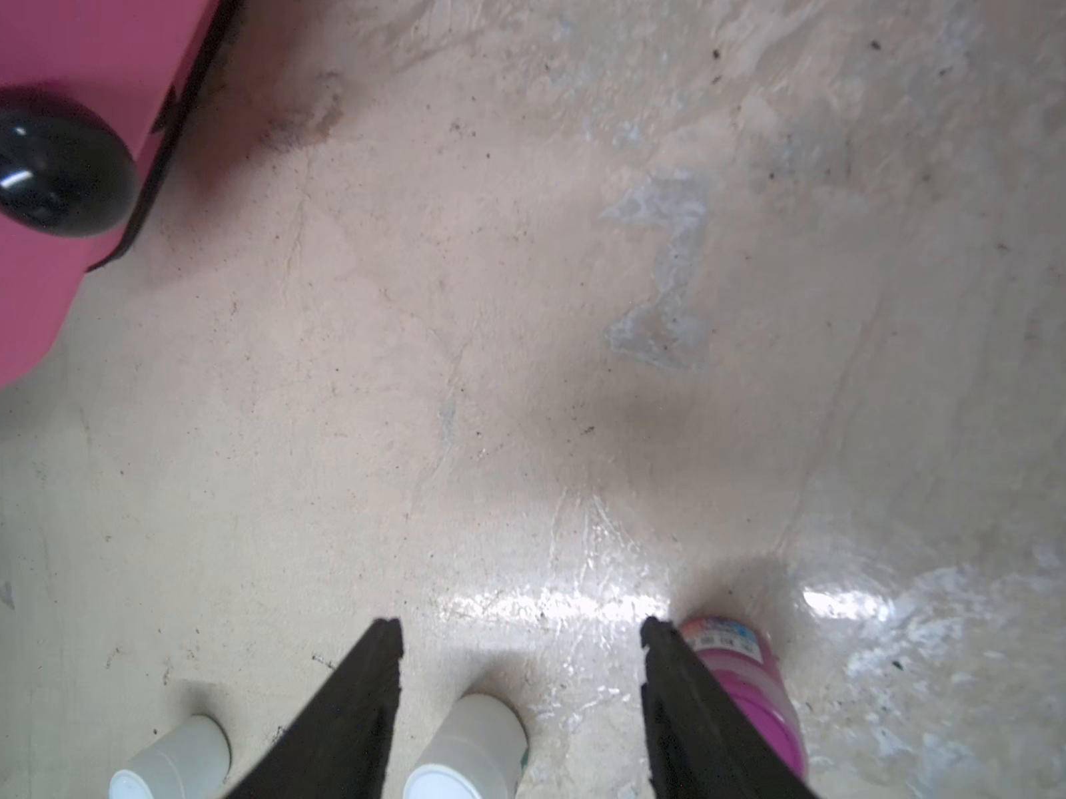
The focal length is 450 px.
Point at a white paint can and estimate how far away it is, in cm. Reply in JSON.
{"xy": [472, 761], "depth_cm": 14.4}
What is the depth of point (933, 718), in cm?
12.6
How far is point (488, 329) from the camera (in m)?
0.17
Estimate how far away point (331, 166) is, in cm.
18.5
